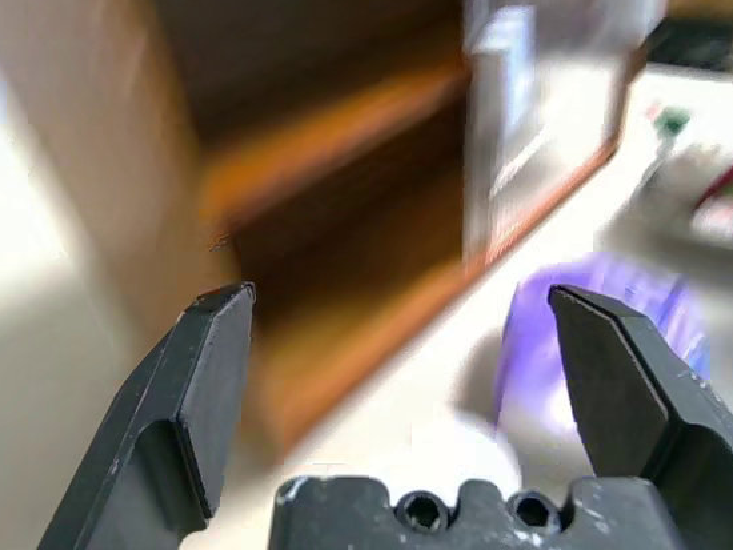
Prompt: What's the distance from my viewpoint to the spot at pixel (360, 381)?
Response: 0.331 m

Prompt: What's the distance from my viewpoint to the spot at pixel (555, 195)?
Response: 0.443 m

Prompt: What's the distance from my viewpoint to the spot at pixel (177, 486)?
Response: 0.073 m

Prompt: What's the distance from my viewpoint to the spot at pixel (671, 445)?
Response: 0.072 m

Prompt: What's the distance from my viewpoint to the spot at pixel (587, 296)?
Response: 0.103 m

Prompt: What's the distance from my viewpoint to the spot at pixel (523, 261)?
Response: 0.429 m

